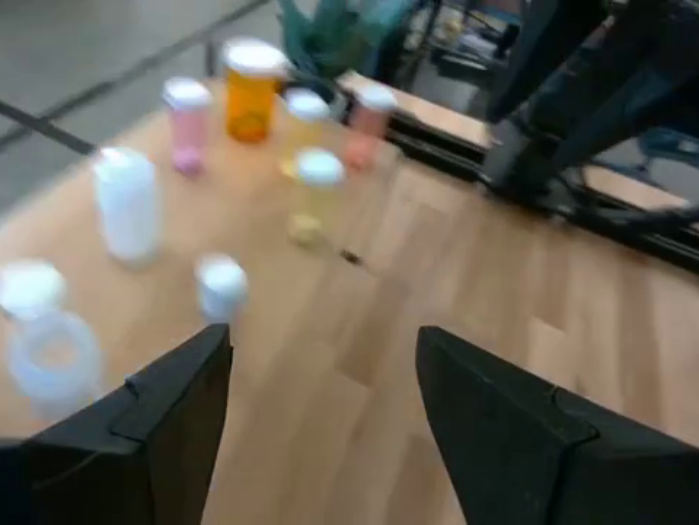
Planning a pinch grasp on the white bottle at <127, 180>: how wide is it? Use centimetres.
The estimated width of the white bottle at <127, 180> is 3 centimetres.
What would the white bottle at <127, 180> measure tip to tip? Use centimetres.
The length of the white bottle at <127, 180> is about 7 centimetres.
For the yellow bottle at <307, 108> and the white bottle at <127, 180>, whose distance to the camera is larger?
Of the yellow bottle at <307, 108> and the white bottle at <127, 180>, the one sitting further away is the yellow bottle.
